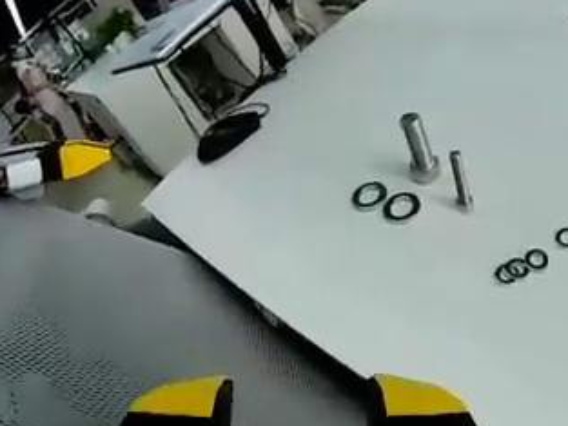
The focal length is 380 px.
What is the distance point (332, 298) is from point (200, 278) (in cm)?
16.5

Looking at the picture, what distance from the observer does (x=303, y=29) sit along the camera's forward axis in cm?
258.7

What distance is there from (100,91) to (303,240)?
84.67 inches

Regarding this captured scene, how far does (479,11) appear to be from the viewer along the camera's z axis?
54.3 centimetres

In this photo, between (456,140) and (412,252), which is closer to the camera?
(412,252)

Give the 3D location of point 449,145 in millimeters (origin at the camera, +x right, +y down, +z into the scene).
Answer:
(172, -70, 368)

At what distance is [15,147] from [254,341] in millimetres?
301

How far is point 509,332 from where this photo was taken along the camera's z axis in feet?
0.727

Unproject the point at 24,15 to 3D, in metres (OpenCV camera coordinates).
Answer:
(-3.632, -2.770, 3.916)

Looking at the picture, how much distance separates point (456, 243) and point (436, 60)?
0.325 m

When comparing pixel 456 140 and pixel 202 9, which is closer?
pixel 456 140

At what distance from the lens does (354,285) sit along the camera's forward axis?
1.030 ft

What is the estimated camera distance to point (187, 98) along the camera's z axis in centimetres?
226.7

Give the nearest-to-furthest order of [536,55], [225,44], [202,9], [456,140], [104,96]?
1. [456,140]
2. [536,55]
3. [202,9]
4. [104,96]
5. [225,44]

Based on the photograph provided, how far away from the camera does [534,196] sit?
0.915 ft

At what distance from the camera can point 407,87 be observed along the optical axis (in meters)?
0.475

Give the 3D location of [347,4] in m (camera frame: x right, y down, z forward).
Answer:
(0.417, -1.365, 2.219)

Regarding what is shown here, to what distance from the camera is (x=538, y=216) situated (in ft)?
0.869

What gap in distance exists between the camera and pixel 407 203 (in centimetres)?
34.6

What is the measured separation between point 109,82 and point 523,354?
239.3 centimetres

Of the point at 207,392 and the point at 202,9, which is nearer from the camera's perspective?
the point at 207,392

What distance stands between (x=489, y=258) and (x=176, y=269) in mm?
314

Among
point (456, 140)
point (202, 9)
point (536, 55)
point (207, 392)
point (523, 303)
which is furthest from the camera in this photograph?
point (202, 9)
